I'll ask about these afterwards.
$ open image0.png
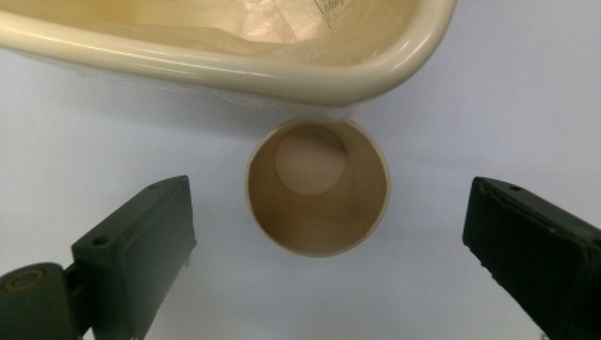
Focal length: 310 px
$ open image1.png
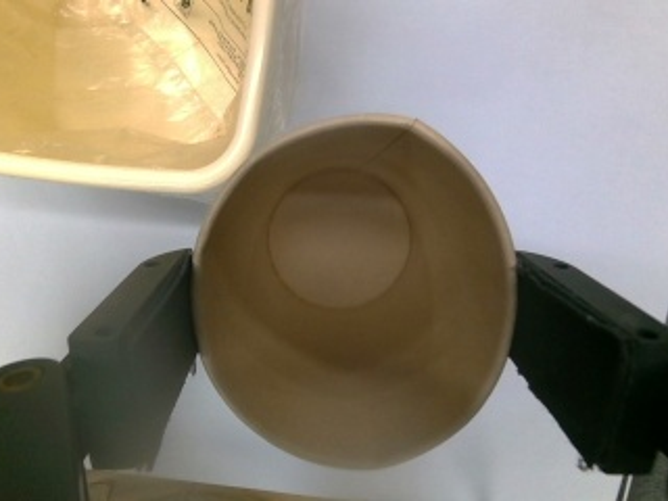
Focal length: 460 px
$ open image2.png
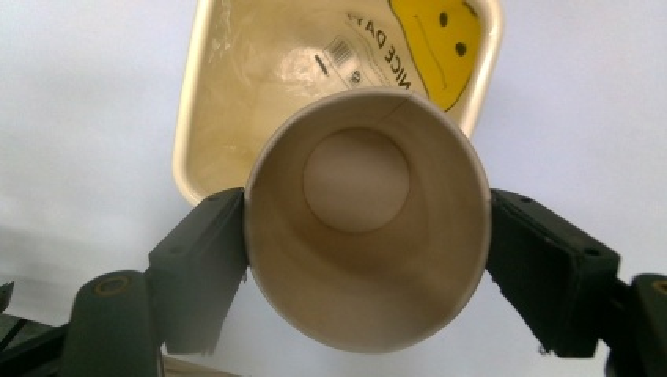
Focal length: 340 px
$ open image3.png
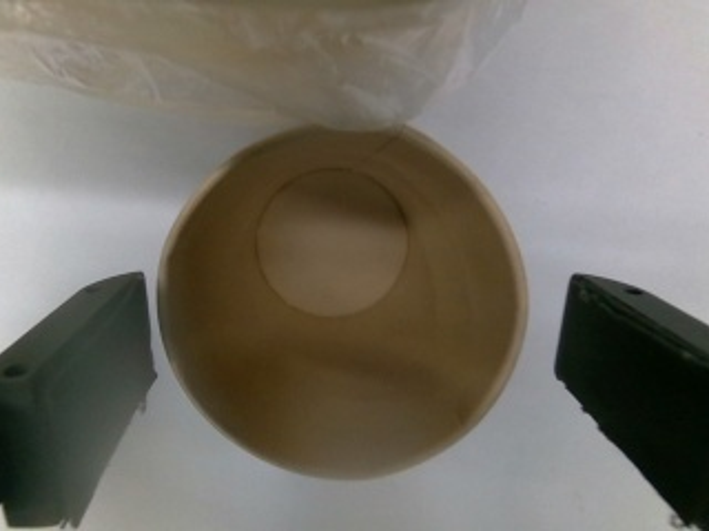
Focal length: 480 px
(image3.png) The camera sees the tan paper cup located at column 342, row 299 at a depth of 6.8 inches.
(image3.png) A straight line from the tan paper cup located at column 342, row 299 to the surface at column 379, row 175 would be 1.8 inches long.
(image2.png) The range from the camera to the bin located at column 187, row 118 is 7.6 inches.
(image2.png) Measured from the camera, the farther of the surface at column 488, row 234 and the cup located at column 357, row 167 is the cup located at column 357, row 167.
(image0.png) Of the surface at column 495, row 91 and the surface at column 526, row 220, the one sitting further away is the surface at column 495, row 91.
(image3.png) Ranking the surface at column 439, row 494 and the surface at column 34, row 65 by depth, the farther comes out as the surface at column 439, row 494.
